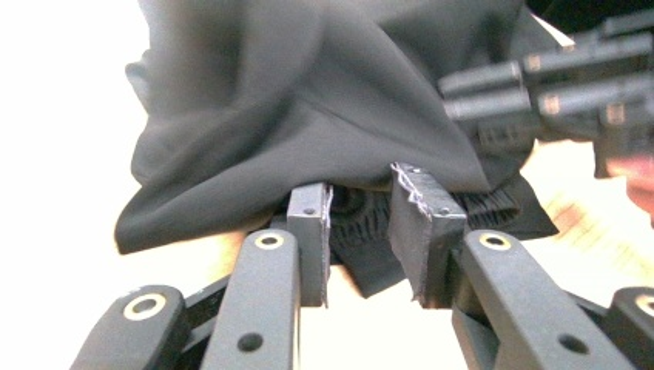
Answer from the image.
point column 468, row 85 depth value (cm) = 17.4
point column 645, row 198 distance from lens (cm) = 16.7
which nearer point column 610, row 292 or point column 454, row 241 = point column 454, row 241
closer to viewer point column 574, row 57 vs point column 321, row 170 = point column 321, row 170
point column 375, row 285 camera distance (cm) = 16.1
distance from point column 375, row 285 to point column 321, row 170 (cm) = 8.3
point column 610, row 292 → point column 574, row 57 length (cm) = 13.6
